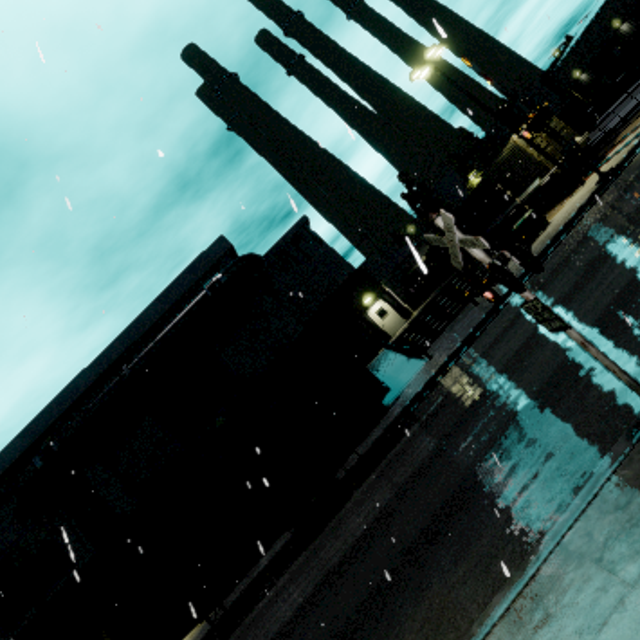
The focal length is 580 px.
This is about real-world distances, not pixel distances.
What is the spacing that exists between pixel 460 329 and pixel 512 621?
20.5 m

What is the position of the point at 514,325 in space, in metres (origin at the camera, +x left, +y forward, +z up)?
(-5.66, 17.32, -0.01)

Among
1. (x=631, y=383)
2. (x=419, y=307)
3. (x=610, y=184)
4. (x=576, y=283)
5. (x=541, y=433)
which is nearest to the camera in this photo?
(x=631, y=383)

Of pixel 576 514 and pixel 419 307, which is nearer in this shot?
pixel 576 514

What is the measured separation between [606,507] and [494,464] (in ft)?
14.3

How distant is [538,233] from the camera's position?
2693 centimetres

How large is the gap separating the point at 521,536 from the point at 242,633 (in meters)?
12.3

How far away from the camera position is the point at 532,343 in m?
13.8

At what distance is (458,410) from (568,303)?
3.74 meters

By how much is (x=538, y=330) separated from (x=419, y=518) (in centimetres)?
573

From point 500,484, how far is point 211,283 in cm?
1813

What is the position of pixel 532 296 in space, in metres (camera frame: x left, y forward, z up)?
(-2.10, 5.84, 0.28)

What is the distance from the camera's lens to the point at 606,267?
13.3 m

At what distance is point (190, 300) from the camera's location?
26.8m

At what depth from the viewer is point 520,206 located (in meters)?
34.8

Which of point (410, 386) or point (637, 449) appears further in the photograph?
point (410, 386)

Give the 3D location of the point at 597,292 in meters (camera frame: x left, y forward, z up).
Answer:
(-5.76, 12.34, 0.67)

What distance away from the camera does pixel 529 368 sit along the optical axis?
40.8ft

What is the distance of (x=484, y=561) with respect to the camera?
761 centimetres

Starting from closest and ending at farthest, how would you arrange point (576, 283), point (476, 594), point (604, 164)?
1. point (476, 594)
2. point (576, 283)
3. point (604, 164)

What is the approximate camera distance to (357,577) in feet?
38.2

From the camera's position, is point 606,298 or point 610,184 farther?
point 610,184

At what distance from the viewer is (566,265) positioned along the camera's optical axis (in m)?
17.4
